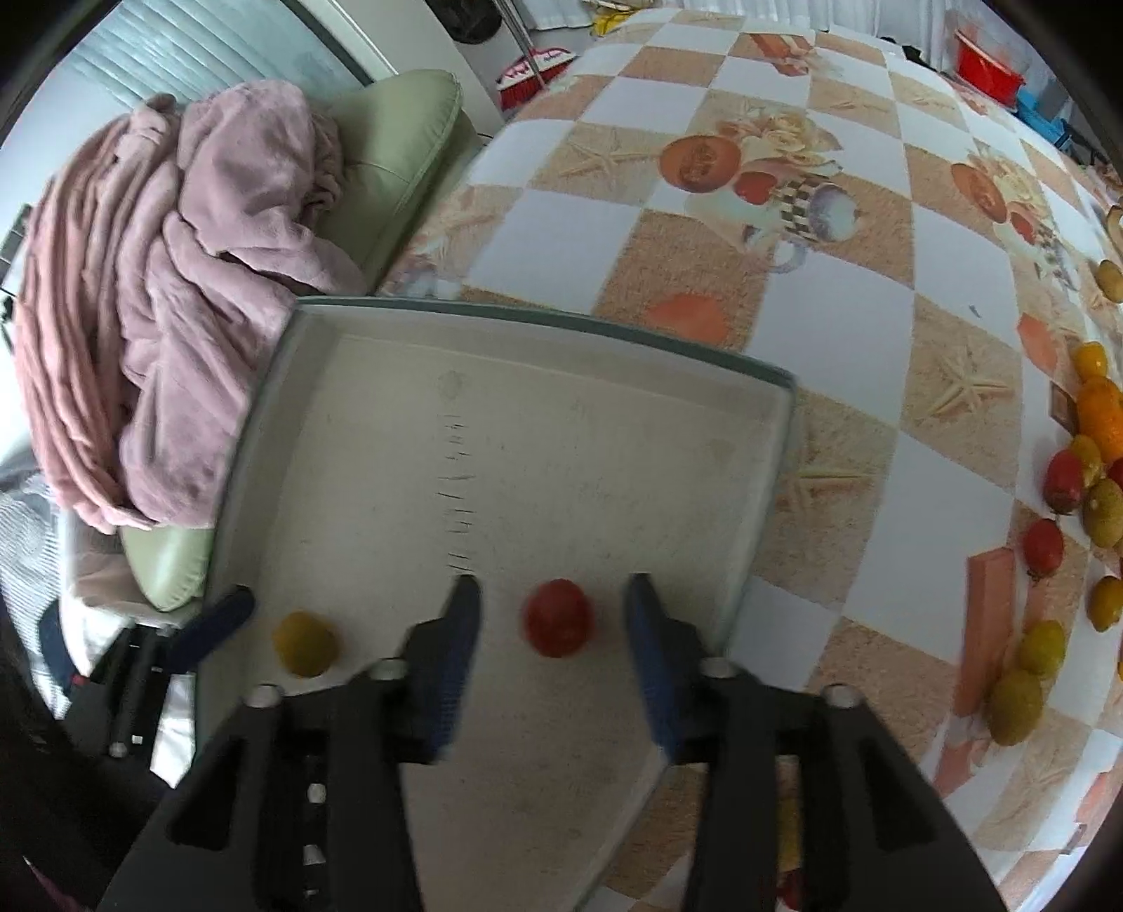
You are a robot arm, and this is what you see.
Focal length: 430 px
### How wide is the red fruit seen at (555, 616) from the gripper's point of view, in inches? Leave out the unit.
0.9

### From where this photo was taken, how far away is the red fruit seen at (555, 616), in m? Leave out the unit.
0.122

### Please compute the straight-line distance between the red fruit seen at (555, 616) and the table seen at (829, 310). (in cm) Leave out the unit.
14.6

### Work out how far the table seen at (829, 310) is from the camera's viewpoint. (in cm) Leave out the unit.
12.8

